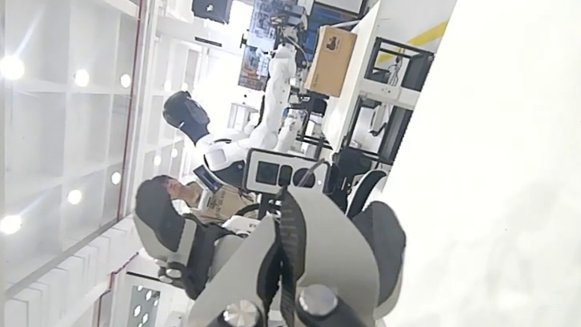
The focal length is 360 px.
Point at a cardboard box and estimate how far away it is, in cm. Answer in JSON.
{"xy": [326, 76], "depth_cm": 171.6}
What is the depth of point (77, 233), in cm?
490.8
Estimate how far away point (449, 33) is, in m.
0.494
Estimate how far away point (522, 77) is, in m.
0.319
